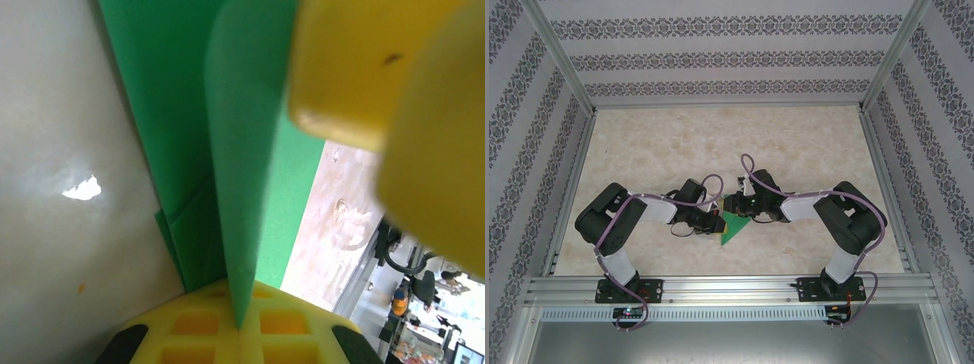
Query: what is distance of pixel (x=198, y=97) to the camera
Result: 6.3 cm.
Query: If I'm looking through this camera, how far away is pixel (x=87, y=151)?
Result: 4.9 cm.
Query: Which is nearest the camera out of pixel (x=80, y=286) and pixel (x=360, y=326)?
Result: Pixel (x=80, y=286).
